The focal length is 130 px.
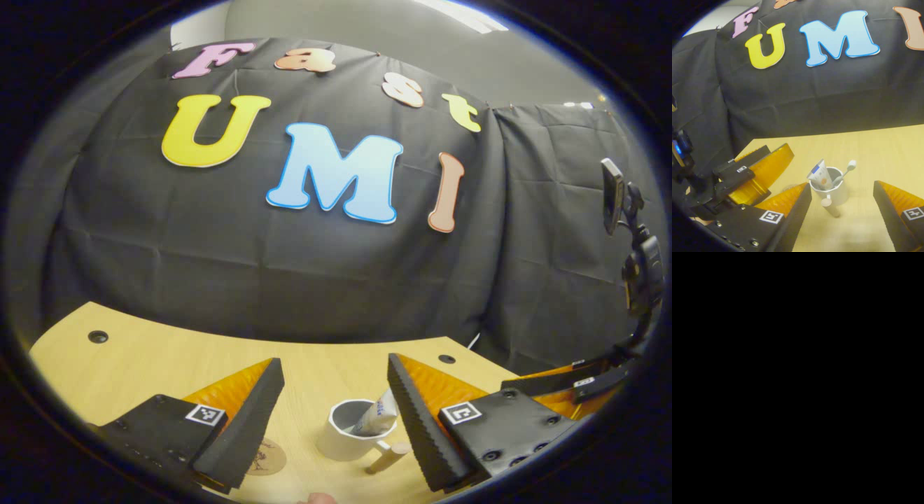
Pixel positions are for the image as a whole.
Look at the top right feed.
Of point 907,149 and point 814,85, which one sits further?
point 814,85

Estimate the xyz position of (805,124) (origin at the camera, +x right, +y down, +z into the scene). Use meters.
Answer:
(0.043, -0.010, 0.724)

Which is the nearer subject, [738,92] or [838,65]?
[838,65]

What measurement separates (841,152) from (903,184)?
256mm

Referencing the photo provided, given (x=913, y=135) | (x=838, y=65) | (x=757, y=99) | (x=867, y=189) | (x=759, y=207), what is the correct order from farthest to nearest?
(x=757, y=99), (x=838, y=65), (x=913, y=135), (x=867, y=189), (x=759, y=207)

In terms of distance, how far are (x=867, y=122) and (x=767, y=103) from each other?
0.575m

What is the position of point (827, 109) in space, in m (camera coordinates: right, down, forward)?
(0.141, -0.091, 0.621)

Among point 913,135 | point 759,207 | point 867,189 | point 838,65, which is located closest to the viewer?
point 759,207

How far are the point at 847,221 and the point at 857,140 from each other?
1.167 feet

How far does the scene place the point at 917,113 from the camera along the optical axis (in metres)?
0.397

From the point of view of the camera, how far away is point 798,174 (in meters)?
0.409

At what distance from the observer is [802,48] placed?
529 mm

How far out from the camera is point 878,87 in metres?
0.448

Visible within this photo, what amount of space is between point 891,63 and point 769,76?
61.5cm

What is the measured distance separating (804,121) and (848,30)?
56.8 cm

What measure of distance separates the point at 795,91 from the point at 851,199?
58.9 cm

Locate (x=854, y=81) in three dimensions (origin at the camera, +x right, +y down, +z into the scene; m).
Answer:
(0.231, -0.223, 0.488)

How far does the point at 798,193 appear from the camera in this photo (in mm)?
118

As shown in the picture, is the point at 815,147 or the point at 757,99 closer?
the point at 815,147

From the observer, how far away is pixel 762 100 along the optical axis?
774mm

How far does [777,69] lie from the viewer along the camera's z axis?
639 mm

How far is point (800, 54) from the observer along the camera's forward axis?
0.548 meters

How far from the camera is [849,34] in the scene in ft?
1.281
